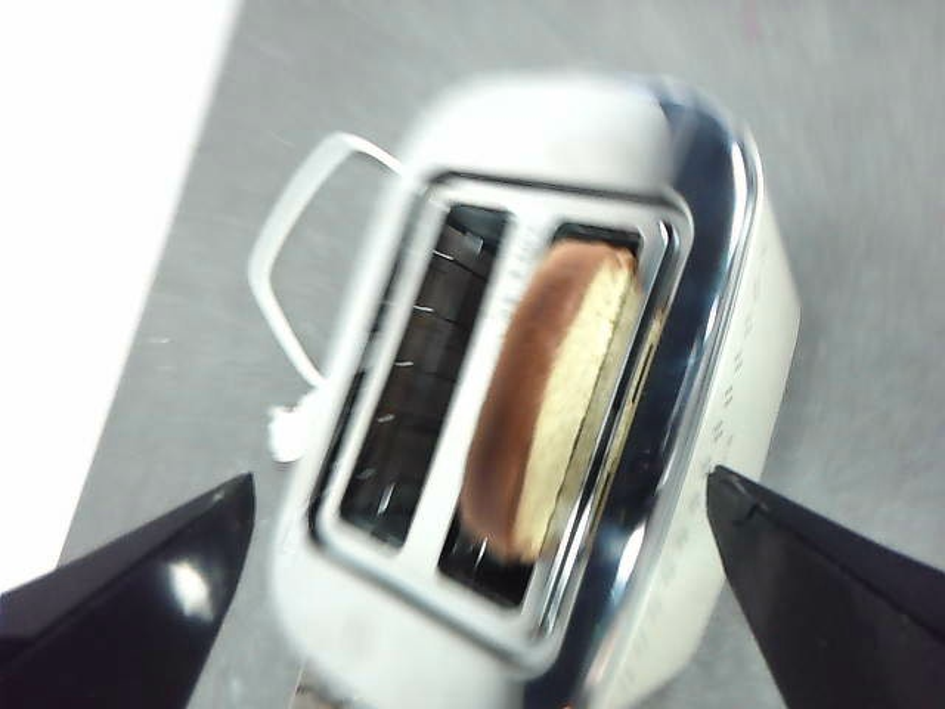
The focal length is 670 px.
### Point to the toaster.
(591, 148)

